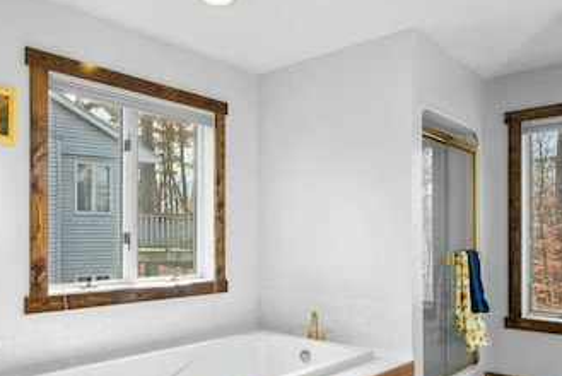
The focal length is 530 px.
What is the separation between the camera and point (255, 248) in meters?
3.91

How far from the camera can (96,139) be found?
3046mm

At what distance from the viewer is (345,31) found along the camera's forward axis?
130 inches

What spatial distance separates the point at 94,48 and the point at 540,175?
328cm

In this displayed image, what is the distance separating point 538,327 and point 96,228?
320 cm

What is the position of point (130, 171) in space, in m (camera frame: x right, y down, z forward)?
(-0.92, -0.10, 3.17)

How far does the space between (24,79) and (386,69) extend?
207 cm

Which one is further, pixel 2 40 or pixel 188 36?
pixel 188 36

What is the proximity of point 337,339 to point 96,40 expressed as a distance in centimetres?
233

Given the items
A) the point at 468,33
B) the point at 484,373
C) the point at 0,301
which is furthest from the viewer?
the point at 484,373

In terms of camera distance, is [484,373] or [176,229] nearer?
[176,229]

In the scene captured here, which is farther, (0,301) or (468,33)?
(468,33)

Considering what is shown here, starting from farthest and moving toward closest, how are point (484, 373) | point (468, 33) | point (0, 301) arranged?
point (484, 373)
point (468, 33)
point (0, 301)

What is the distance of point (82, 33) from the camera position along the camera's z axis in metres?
2.87

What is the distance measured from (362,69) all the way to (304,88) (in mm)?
455

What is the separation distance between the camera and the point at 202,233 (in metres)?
3.65

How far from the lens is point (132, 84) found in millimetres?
3103

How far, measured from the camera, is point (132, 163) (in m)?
3.18

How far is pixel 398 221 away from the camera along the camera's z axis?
327 centimetres

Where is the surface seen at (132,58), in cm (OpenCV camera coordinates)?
(-89, -76, 313)

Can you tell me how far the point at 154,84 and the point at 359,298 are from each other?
1.84 meters

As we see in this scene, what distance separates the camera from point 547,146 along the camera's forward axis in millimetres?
4198

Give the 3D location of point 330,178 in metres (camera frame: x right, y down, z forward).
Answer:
(0.31, -0.06, 3.57)
